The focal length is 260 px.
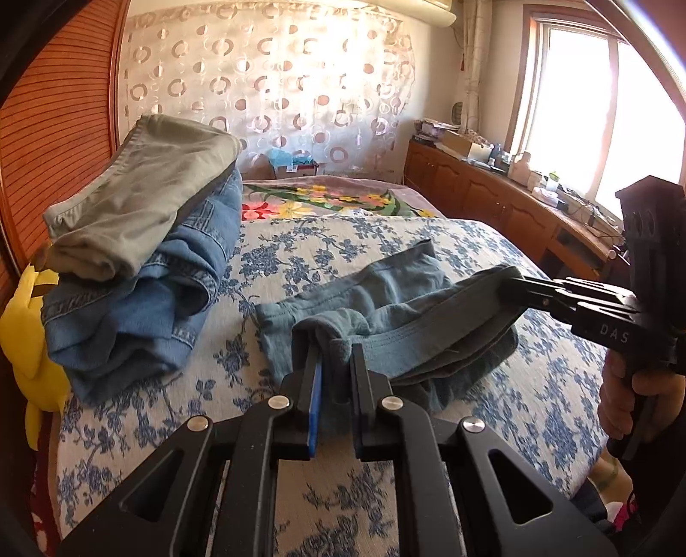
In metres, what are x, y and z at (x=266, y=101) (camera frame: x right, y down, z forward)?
(-0.498, -1.346, 1.502)

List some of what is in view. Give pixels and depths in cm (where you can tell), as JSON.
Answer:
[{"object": "yellow plush toy", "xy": [25, 343]}, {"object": "floral bedspread", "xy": [492, 244], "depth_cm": 44.0}, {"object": "cluttered wooden cabinet", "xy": [492, 193], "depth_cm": 137.1}]

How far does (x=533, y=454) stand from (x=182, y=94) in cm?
222.3

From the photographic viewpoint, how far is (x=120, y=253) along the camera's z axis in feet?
0.36

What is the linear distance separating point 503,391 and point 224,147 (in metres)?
0.36

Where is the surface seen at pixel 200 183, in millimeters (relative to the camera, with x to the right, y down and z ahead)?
(-111, -87, 184)

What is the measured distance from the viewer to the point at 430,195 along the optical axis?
6.365 ft

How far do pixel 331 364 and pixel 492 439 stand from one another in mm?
70

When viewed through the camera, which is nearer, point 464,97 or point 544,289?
point 544,289

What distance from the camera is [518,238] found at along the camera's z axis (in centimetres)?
125.7

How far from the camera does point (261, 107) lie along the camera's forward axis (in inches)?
59.79

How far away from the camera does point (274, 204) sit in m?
1.10

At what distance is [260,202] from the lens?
111.3cm

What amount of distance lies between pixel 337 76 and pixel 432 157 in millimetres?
978

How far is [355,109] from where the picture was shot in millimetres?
1713

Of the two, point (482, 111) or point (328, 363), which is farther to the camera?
point (482, 111)

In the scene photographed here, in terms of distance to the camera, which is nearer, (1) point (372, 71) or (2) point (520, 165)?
(2) point (520, 165)

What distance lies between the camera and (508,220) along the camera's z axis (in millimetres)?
1300
